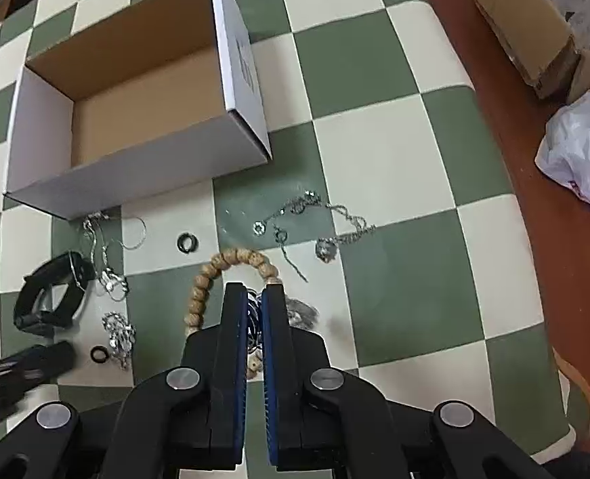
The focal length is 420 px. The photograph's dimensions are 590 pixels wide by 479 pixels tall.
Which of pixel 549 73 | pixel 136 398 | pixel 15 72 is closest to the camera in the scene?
pixel 136 398

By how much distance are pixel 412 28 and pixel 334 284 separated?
18.9cm

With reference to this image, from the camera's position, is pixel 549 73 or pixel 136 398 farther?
pixel 549 73

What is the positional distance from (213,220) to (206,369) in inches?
7.72

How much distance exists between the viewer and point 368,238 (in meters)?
0.247

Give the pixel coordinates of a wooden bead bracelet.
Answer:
(229,269)

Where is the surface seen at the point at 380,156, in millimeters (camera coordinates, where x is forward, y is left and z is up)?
(254, -54, 51)

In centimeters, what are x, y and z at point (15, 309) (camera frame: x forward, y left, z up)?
(27.0, 21.4, -6.1)

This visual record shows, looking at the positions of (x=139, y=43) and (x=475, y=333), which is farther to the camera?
(x=139, y=43)

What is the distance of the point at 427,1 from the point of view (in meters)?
0.273

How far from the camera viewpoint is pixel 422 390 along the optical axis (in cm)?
22.2

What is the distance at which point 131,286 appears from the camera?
0.908 feet

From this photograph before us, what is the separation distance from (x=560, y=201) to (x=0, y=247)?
2.594 feet

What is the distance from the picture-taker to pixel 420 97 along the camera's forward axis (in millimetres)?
256

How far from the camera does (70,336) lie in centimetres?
28.1

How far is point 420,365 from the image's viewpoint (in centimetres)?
22.5

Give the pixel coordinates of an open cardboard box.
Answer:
(133, 177)

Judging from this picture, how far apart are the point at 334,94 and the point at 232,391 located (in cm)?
23.5

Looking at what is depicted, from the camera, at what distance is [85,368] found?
0.273 m
